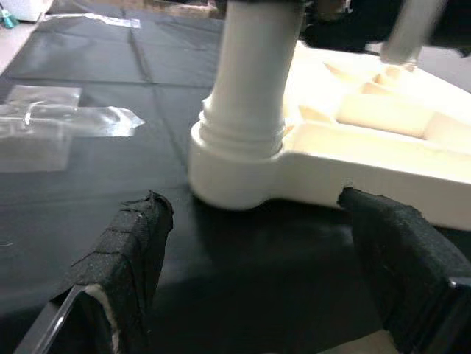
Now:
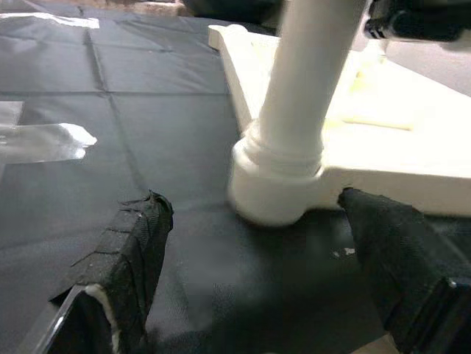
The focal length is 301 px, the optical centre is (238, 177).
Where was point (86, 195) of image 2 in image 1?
[138, 164]
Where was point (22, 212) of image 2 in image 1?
[88, 174]
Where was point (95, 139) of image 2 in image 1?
[143, 121]
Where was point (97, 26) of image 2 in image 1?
[139, 26]
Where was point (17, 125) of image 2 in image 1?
[78, 106]
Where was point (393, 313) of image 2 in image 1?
on the gripper
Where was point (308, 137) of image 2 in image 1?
moved
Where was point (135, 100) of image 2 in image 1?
[175, 91]
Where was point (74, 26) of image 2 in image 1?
[119, 25]
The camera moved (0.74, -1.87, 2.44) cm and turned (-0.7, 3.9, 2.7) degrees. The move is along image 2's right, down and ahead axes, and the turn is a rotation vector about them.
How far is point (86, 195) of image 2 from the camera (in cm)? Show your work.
Same point in image 1: (138, 164)
Lens distortion: small
With the camera's turn undone = (138, 164) rotated by (0.7, -3.9, -2.7) degrees = (114, 165)
Parallax in y = 165 - 195 = -30 px
Pixels from centre = 165 - 177 = -12 px
Depth = (focal length * move down - pixels from centre * move ahead) / parallax = (301 * (-1.87) - (-12) * 2.44) / (-30) = (-562.87 - (-29.28)) / (-30) = -533.59 / (-30) = 17.8 cm
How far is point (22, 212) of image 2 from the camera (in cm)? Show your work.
Same point in image 1: (88, 174)
Lens distortion: small
With the camera's turn undone = (88, 174) rotated by (0.7, -3.9, -2.7) degrees = (61, 178)
Parallax in x = 61 - 22 = 39 px
Pixels from centre = 61 - 238 = -177 px
Depth = (focal length * move right - pixels from centre * move ahead) / parallax = (301 * 0.74 - (-177) * 2.44) / 39 = (222.74 - (-431.88)) / 39 = 654.62 / 39 = 16.8 cm
